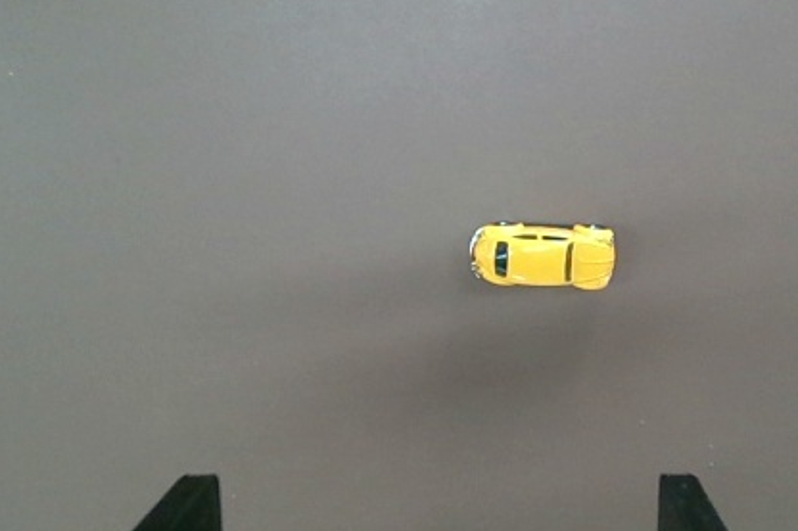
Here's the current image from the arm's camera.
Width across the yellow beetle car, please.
4.3 cm or so.
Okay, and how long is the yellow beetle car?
I'd guess 10.8 cm.
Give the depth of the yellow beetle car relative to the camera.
The camera is 55.0 cm from the yellow beetle car.
